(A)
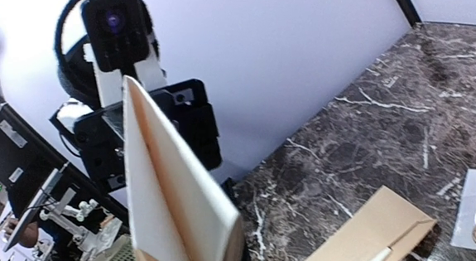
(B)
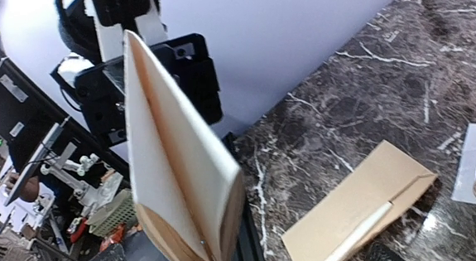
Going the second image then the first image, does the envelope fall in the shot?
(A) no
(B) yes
B
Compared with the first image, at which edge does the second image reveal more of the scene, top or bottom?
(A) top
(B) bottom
B
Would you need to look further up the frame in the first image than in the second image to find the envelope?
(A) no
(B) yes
A
